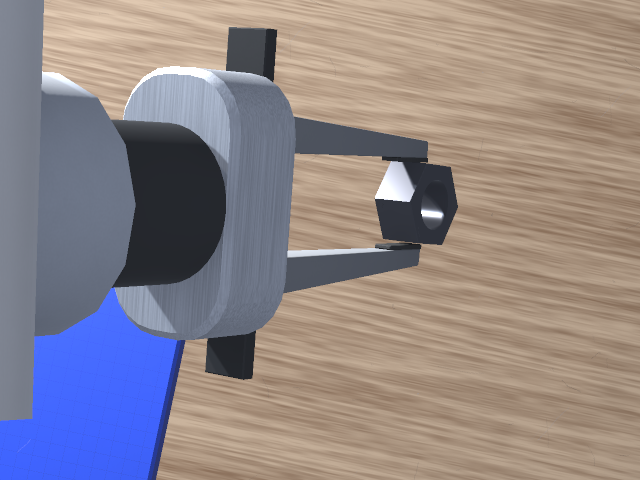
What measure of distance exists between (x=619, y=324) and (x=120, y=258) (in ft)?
3.783

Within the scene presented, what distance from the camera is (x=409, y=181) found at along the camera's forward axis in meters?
0.636

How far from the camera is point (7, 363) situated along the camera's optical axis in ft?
1.323

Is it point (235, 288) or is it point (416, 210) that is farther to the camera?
point (416, 210)

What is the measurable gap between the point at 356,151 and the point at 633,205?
3.305 feet

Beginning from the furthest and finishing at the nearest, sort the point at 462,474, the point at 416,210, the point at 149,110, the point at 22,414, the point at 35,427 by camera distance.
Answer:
the point at 462,474 > the point at 35,427 > the point at 416,210 > the point at 149,110 > the point at 22,414

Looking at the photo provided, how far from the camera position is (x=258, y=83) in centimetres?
53.3

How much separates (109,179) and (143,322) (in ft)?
0.318

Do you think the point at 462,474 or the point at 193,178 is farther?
the point at 462,474

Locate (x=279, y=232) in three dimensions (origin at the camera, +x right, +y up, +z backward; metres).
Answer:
(-0.014, 0.002, -0.534)

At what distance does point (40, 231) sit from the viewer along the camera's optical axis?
42.9 centimetres

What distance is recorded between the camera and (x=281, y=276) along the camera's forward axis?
53.8 centimetres

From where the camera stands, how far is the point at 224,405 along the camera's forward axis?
5.084ft

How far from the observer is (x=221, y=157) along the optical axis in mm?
515

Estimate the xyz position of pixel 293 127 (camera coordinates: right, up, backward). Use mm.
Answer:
(-9, 38, -536)

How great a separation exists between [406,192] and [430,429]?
0.938 meters

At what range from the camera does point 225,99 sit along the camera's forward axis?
514mm
